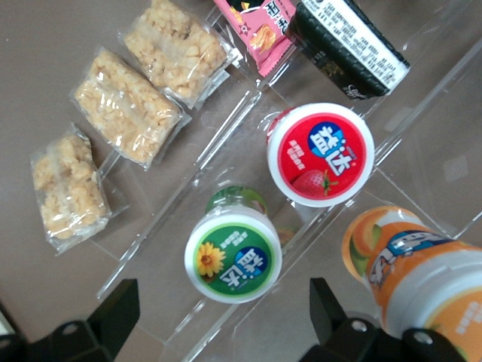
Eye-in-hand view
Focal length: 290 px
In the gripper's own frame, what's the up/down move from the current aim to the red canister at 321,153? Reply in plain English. In the tool frame, the up-or-down offset from the tool line to the red canister at 321,153 is 2.7 inches up.
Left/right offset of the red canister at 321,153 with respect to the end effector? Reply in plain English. The arm's lateral step to align the jaws with the red canister at 321,153 is 1.9 inches to the right.
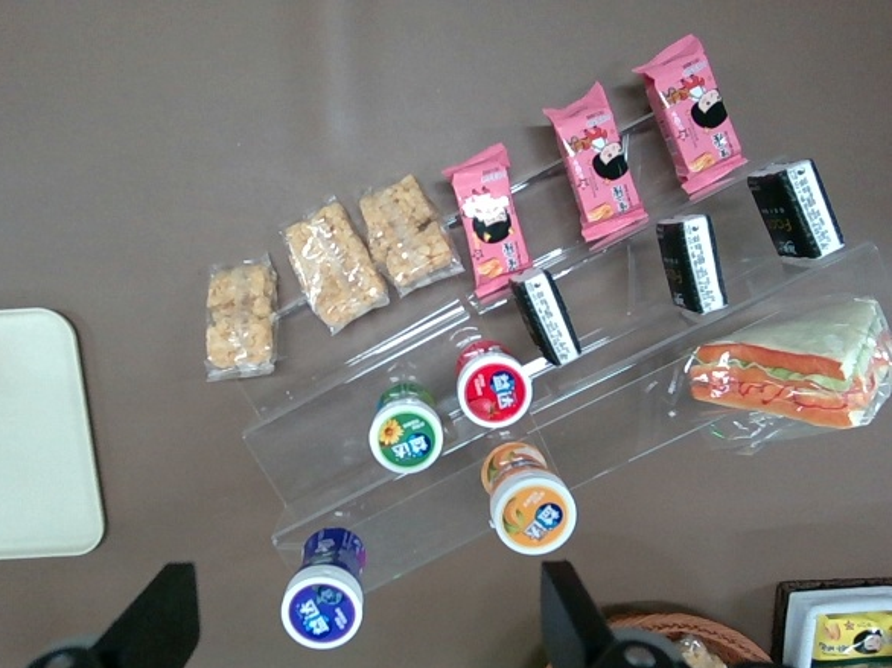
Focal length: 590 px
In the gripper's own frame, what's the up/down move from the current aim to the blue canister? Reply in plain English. In the tool frame, the up-or-down offset from the tool line to the blue canister is 5.4 inches down.
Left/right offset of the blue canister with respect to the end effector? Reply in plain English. The arm's lateral step to align the jaws with the blue canister is 2.1 inches to the left.
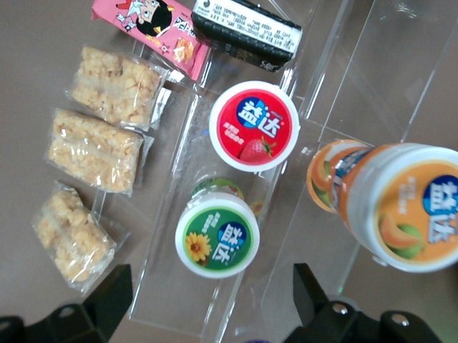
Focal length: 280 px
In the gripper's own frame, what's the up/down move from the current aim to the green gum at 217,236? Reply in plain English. In the tool frame, the up-or-down offset from the tool line to the green gum at 217,236 is 0.4 inches up.
